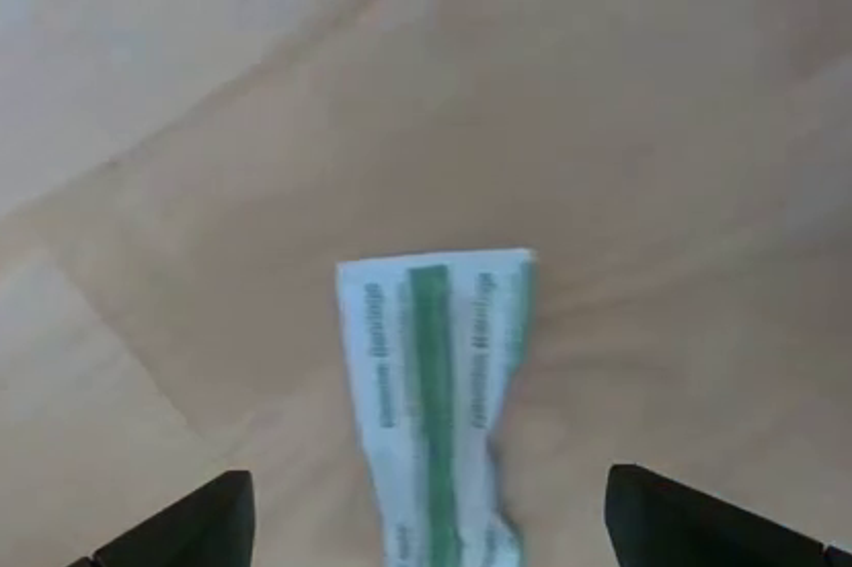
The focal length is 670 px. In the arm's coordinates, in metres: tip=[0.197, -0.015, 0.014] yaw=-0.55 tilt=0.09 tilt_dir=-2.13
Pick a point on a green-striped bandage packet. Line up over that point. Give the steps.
Green-striped bandage packet: at (434, 307)
Going straight down, the gripper lands at: (417, 422)
Offset right in the image ≈ 0.002 m
Offset up in the image ≈ 0.024 m
Image right, in the arm's axes = (cos(yaw), sin(yaw)) = (cos(-0.55), sin(-0.55)) = (0.853, -0.523)
Image up, in the arm's axes = (-sin(yaw), cos(yaw)) = (0.523, 0.853)
Move = offset right × image right + offset up × image up = 0.002 × (0.853, -0.523) + 0.024 × (0.523, 0.853) = (0.014, 0.019) m
New position = tip + move = (0.197, -0.015) + (0.014, 0.019) = (0.211, 0.004) m
Length of the move = √(0.014² + 0.019²) = 0.024 m
Lined up already (within 0.02 m)? 0.024 ≥ 0.02, so no
